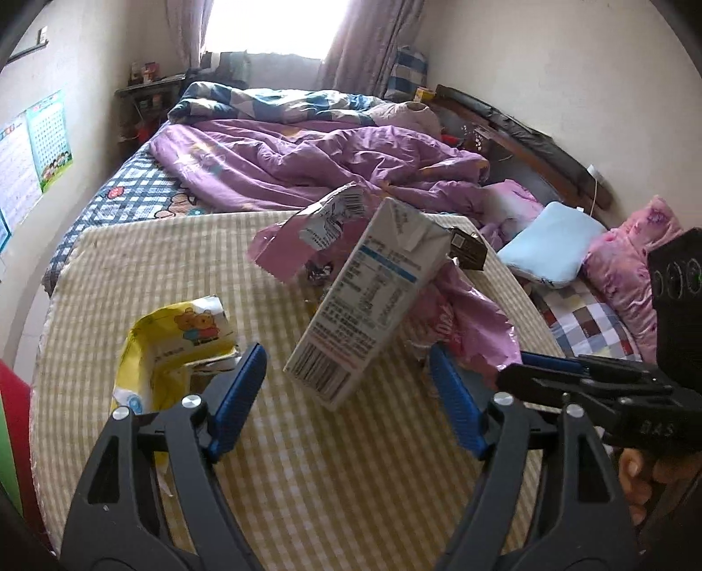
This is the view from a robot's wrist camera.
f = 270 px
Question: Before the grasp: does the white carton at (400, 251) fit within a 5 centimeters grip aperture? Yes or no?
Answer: Yes

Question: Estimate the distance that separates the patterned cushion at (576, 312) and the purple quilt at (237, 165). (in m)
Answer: 1.263 meters

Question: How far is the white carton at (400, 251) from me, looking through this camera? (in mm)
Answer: 116 millimeters

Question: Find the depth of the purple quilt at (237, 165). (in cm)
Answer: 90.8 centimeters

